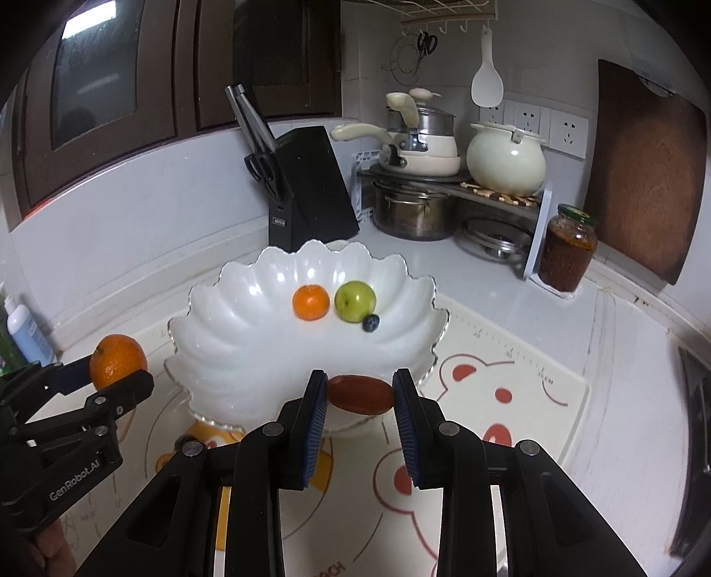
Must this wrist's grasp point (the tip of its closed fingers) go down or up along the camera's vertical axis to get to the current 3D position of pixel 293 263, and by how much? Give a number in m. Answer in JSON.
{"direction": "up", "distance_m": 0.094}

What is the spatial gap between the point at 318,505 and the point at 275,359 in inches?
6.41

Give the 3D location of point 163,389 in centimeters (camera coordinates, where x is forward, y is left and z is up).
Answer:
(25.0, 22.9, -9.8)

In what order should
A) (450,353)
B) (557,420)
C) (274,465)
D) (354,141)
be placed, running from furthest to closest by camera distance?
(354,141), (450,353), (557,420), (274,465)

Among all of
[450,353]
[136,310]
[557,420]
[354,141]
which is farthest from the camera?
[354,141]

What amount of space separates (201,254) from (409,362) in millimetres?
412

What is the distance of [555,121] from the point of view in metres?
0.35

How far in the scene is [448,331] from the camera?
330 mm

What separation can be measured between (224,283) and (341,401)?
27.4cm

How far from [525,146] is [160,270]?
671mm

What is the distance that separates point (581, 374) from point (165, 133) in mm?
763

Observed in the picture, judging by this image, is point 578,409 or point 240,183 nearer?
point 578,409

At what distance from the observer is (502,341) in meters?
0.31

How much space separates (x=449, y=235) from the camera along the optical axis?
55.4 centimetres

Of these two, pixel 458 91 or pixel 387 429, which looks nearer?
pixel 387 429

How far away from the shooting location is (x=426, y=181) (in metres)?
0.46

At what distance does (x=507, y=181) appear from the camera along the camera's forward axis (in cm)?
39.3

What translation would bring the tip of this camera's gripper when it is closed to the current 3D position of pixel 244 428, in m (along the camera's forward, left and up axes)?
(0.037, 0.081, -0.050)

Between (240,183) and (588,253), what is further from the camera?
(240,183)

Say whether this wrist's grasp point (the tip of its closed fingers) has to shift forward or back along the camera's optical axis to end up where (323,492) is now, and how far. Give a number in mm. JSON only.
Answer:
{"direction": "forward", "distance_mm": 51}

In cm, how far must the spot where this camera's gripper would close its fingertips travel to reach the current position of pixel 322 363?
16.0

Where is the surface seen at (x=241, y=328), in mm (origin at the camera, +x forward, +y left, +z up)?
(317, 146, -29)

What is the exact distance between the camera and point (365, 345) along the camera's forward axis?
303 mm

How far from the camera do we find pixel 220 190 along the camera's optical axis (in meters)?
0.42

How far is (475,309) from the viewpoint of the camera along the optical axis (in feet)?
1.21

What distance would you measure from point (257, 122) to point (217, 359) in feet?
1.06

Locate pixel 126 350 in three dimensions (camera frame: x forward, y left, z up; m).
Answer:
(0.122, 0.143, -0.028)
